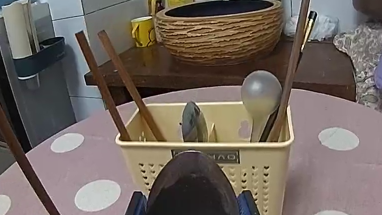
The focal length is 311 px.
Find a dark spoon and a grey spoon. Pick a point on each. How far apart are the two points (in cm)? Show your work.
Dark spoon: at (195, 123), depth ≈ 24.9 cm
Grey spoon: at (260, 93), depth ≈ 26.8 cm
Gap in the image plane ≈ 6.4 cm
Depth gap = 26.8 − 24.9 = 1.9 cm
Total distance = √(gap in the image plane² + depth gap²) = √(6.4² + 1.9²) = 6.7 cm
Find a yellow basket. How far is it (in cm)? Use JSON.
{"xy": [257, 168], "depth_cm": 23.4}
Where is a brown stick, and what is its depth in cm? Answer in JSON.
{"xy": [294, 62], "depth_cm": 25.8}
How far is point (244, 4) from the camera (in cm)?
101.3
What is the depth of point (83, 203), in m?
0.416
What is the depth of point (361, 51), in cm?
81.5
